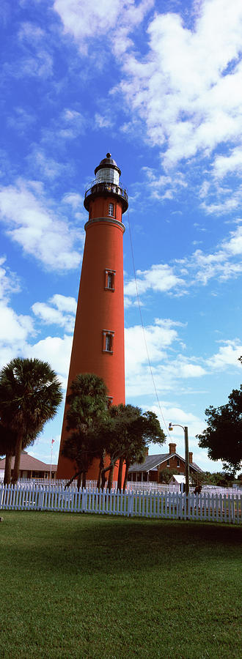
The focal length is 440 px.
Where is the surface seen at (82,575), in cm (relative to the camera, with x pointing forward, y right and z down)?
(733, -64, 410)

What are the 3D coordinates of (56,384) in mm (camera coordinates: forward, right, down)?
(25953, -3788, 3268)

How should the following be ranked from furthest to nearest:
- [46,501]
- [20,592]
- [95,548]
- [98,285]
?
1. [98,285]
2. [46,501]
3. [95,548]
4. [20,592]

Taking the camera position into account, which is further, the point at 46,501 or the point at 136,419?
the point at 136,419

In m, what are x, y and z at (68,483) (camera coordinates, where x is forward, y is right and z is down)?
(28.47, -3.40, 10.00)

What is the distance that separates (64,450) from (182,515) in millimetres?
13334

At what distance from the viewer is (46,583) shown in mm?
6746

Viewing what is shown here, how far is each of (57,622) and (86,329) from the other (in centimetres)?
2917

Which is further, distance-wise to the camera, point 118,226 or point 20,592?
point 118,226

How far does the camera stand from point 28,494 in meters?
18.3

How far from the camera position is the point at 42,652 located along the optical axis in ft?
14.7

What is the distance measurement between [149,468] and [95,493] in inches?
1203

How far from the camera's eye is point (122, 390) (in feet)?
112

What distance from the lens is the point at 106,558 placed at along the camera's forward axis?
8805 mm

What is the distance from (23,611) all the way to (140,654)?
1834mm

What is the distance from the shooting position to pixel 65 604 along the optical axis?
5816 mm

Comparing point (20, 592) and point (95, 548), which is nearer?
point (20, 592)

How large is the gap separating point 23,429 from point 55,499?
22.2 ft

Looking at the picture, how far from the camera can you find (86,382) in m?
30.2

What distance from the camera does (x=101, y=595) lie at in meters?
6.21

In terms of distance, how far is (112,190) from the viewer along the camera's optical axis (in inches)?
1492

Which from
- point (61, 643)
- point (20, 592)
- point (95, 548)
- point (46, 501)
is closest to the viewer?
point (61, 643)

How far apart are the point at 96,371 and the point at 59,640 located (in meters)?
28.3
